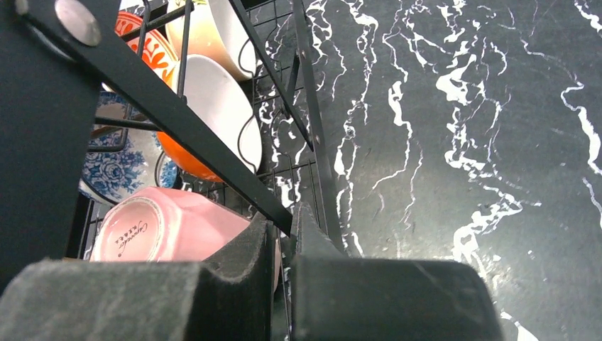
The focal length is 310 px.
Between pixel (453, 51) and pixel (551, 185), the nearer to the camera turns out to be pixel (551, 185).
In camera coordinates, pixel (178, 134) has a depth of 11.0 cm.
Measured from the camera, pixel (120, 227) is 17.6 cm away.
